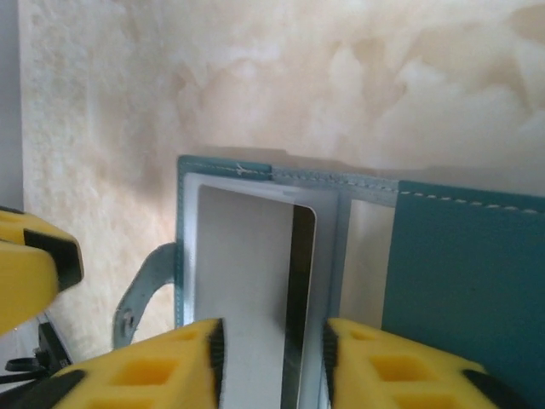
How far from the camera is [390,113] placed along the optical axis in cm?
8.6

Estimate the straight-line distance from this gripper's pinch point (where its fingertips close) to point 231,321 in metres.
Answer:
0.04

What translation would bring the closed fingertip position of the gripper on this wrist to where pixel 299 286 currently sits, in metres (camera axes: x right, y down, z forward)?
(0.007, -0.011, 0.009)

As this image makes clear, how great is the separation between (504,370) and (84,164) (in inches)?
10.87

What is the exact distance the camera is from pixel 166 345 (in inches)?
2.88

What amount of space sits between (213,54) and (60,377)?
0.393 ft

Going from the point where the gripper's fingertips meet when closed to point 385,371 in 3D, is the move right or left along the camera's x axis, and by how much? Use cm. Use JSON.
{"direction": "right", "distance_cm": 2.3}

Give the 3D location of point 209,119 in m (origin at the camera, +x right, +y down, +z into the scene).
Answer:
(-0.027, -0.037, 0.140)

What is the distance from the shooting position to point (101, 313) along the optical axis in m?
0.26

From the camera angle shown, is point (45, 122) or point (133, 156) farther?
point (45, 122)

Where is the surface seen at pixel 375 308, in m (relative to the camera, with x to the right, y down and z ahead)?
(0.029, 0.028, 0.093)

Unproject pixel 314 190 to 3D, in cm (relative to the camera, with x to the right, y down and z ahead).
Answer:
(1.3, -0.5, 10.1)

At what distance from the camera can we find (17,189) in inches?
20.13

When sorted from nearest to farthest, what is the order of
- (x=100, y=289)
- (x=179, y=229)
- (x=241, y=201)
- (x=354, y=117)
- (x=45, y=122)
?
1. (x=354, y=117)
2. (x=241, y=201)
3. (x=179, y=229)
4. (x=100, y=289)
5. (x=45, y=122)

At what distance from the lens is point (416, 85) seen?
81mm

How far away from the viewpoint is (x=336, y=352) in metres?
0.08

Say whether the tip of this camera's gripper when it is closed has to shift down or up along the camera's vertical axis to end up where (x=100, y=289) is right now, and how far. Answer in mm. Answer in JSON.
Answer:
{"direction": "down", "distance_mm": 26}

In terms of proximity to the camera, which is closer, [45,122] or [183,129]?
[183,129]

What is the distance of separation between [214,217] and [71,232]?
23.0 centimetres

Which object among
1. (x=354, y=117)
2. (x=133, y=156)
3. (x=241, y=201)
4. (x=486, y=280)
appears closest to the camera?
(x=486, y=280)

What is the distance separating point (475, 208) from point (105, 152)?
222mm

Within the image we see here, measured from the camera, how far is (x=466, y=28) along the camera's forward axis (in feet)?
0.24

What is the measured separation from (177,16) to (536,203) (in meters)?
0.15

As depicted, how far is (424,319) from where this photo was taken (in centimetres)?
8.1

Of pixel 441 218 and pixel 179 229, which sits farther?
pixel 179 229

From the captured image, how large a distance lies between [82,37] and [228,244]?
0.21 meters

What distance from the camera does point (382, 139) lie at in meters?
0.09
